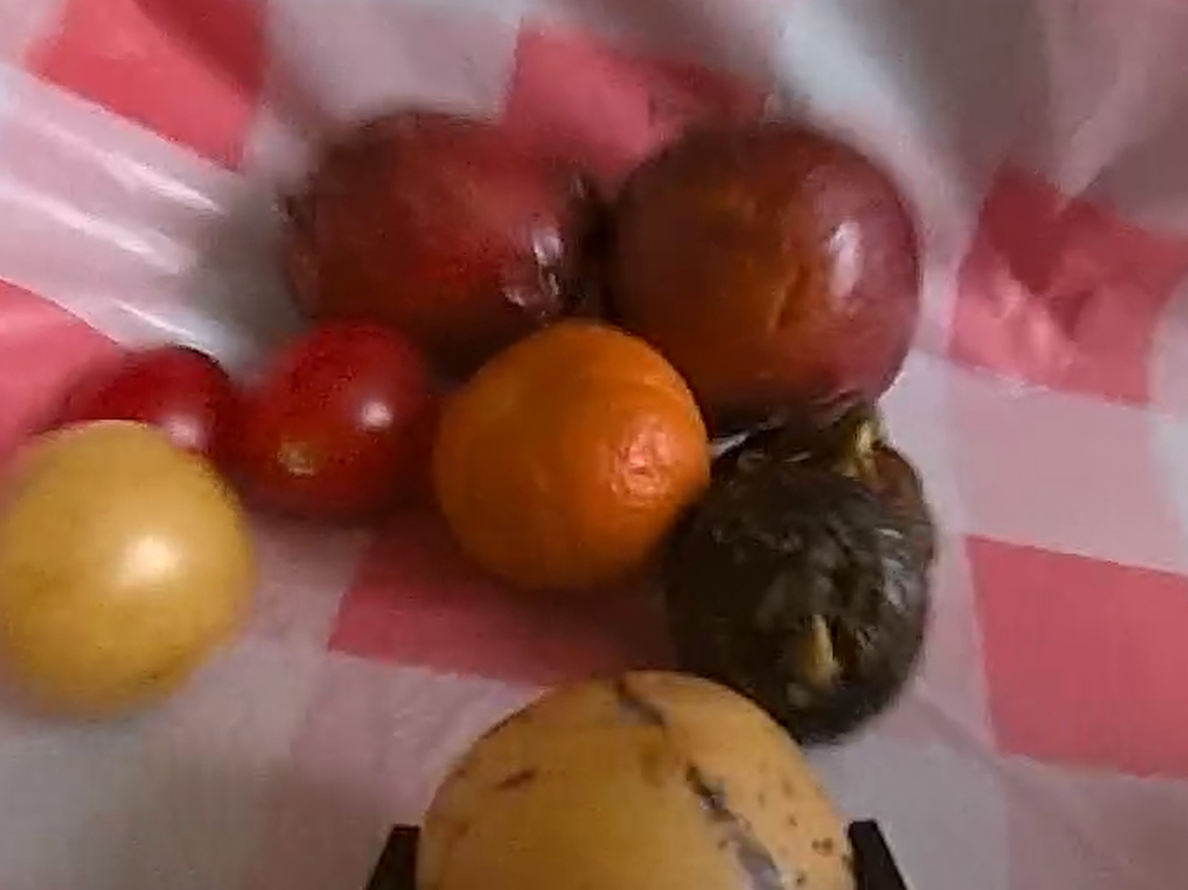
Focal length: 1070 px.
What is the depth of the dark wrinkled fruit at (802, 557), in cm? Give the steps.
Actual span ≈ 4.1 cm
Opposite edges: (704, 496), (926, 634)
Span in pixels = √((926 - 704)² + (634 - 496)²) = 261 px
Depth = focal length · actual span / span in pixels = 1070 · 4.1 / 261 = 16.8 cm
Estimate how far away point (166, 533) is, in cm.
14.2
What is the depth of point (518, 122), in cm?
22.3
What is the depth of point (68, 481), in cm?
13.8
